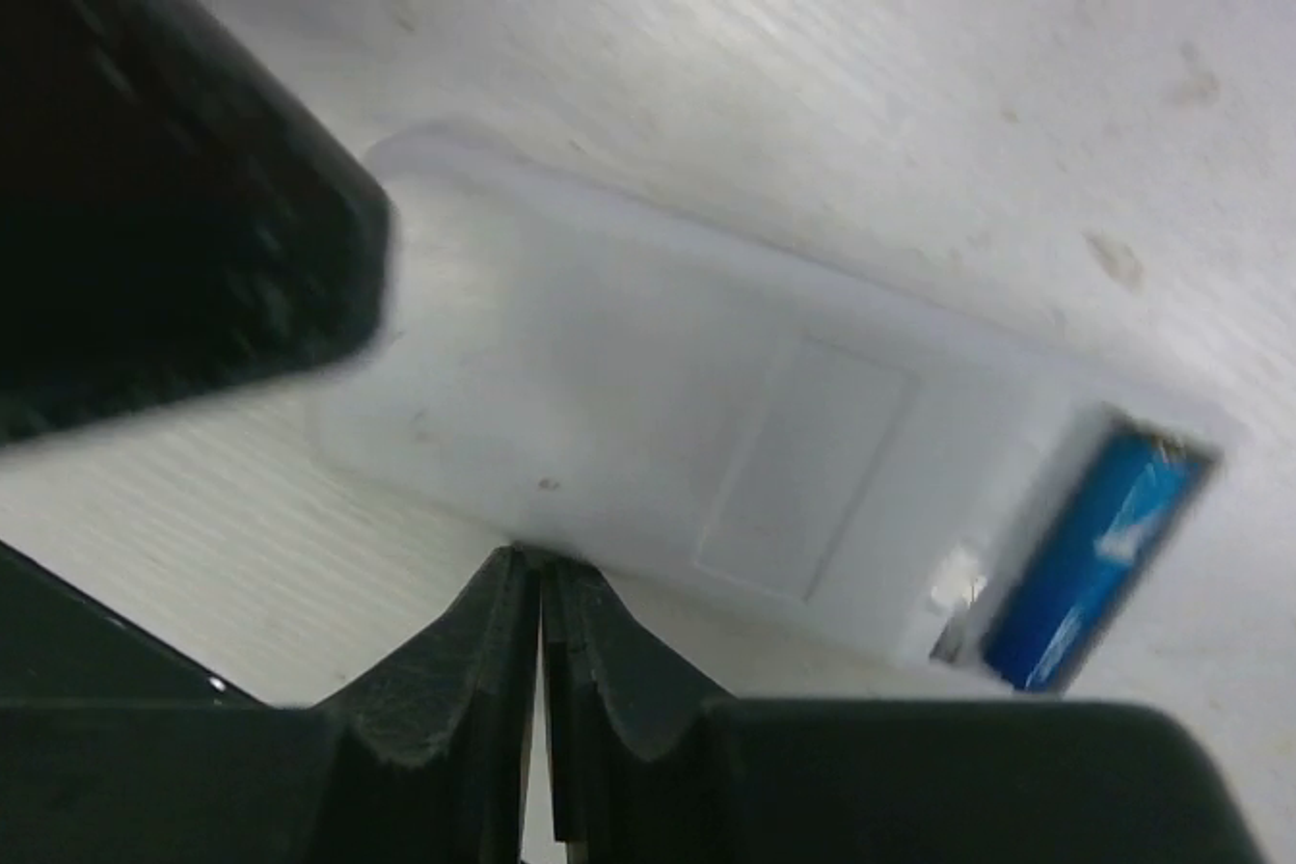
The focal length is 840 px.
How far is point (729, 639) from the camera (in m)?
0.15
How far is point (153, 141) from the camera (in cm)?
4.2
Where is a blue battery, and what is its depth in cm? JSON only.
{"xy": [1142, 477], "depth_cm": 12.3}
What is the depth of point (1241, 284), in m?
0.12
